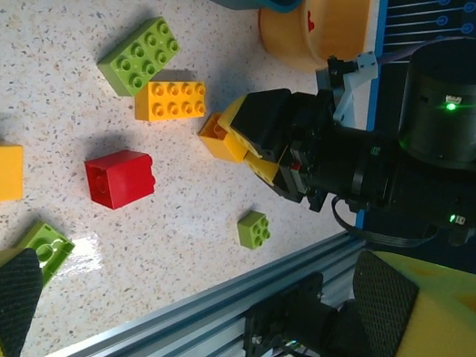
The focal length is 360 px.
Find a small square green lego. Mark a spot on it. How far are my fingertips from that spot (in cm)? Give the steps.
Where the fingertips would meet: pixel (196, 268), depth ~ 9.3 cm
Small square green lego: pixel (146, 51), depth ~ 27.3 cm
Forward = object depth - fingertip depth = 27.3 - 9.3 = 18.0 cm
Right of the fingertips ~ -3.6 cm
Down from the fingertips ~ -10.1 cm
Total distance = sqrt(forward**2 + right**2 + down**2) = sqrt(18.0**2 + (-3.6)**2 + (-10.1)**2) = 21.0 cm
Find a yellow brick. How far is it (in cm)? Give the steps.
Location: (162, 101)
Edge pixels: (170, 82), (170, 118)
Size in pixels = 118 - 82 = 36 px
Physical size ~ 3.0 cm
Distance from the camera = focal length * physical size / size in pixels = 360 * 3.0 / 36 = 30.0 cm
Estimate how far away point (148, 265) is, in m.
0.322
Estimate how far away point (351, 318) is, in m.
0.434
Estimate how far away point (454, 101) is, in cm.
18.9
